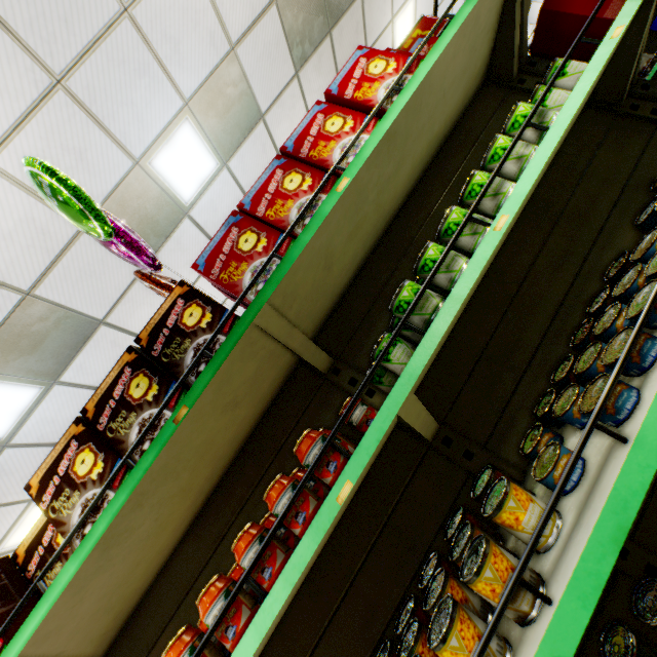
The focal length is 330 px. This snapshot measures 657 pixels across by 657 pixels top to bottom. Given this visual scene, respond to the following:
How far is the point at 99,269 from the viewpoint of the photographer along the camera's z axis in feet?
12.5

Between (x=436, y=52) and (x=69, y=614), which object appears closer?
(x=69, y=614)

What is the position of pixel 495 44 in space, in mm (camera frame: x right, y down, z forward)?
(943, -1605, 1857)

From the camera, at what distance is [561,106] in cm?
151

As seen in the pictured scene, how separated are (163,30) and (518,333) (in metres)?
4.19

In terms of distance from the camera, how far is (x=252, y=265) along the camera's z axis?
1.34 m

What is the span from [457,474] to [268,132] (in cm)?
518

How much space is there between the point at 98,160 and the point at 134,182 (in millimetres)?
419

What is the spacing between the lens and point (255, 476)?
5.30ft

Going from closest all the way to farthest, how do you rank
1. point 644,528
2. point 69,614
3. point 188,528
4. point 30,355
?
1. point 69,614
2. point 644,528
3. point 188,528
4. point 30,355

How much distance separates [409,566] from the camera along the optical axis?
1.38m

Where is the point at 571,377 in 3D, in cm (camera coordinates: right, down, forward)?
(99, 20, 133)

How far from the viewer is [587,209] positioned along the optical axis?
1.68 metres

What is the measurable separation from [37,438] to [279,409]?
4399 millimetres

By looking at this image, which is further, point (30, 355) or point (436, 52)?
point (30, 355)

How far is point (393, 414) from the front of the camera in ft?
3.24

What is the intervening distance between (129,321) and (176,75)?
3.00m

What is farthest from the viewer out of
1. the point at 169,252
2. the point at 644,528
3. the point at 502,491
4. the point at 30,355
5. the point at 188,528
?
the point at 169,252

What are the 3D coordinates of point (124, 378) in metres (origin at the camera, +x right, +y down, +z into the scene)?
(-0.81, 0.20, 1.30)

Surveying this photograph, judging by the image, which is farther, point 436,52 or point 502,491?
point 436,52

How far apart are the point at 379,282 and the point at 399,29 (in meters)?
7.28

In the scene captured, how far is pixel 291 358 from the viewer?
1.64 m

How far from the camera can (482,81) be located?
2.03 m
